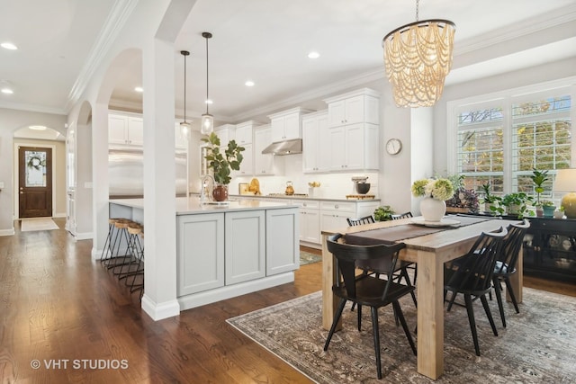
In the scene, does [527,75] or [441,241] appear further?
[527,75]

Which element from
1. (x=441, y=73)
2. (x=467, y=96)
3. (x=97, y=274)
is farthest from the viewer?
(x=467, y=96)

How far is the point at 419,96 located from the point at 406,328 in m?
1.81

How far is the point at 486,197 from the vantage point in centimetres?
454

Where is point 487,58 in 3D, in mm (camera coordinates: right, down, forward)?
(2460, -1655, 4062)

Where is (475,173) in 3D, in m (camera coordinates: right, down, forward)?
(2.79, -0.28, 4.89)

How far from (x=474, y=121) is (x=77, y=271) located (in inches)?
233

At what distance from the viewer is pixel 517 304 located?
120 inches

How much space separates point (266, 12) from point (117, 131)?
173 inches

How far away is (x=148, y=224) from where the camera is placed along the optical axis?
9.55 feet

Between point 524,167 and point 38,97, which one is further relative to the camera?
point 38,97

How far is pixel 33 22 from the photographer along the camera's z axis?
366 cm

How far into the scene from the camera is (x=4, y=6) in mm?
3316

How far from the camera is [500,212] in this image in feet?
13.6

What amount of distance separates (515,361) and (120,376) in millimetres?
2440

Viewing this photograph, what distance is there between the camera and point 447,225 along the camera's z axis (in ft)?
9.20

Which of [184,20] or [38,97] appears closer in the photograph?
[184,20]

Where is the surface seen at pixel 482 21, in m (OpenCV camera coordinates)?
(2.15, -1.89, 3.63)

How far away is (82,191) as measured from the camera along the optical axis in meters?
6.77

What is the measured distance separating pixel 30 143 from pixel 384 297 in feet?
41.4

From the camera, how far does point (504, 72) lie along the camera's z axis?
4496 mm

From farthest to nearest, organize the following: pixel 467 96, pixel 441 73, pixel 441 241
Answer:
pixel 467 96, pixel 441 73, pixel 441 241

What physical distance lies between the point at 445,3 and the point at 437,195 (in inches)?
79.3
